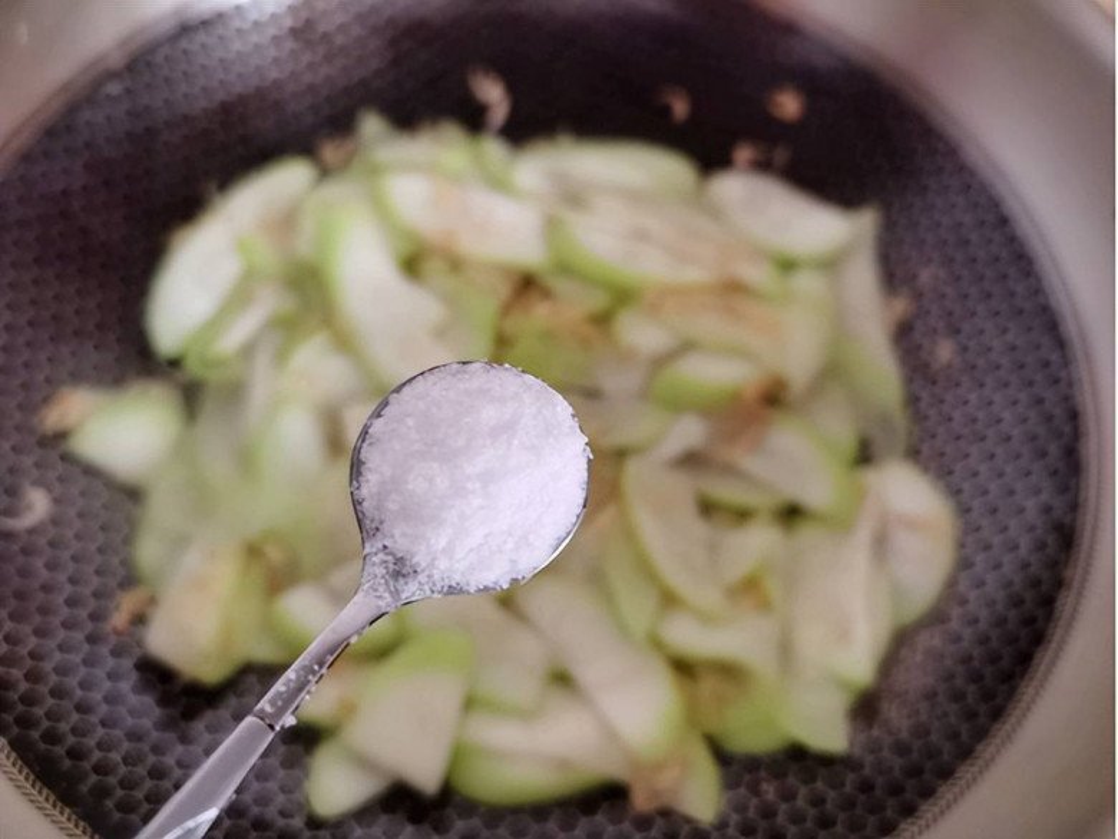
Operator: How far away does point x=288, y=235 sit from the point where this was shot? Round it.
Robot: The depth is 42 centimeters.
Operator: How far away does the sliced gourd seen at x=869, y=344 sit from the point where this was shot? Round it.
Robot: The depth is 41 centimeters.
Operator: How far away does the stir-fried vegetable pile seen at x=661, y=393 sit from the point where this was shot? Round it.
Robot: The depth is 40 centimeters.
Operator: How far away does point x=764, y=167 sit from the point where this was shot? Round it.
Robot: The depth is 44 centimeters.
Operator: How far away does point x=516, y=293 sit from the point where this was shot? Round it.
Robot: The depth is 42 centimeters.
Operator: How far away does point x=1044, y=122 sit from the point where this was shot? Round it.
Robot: The depth is 42 centimeters.
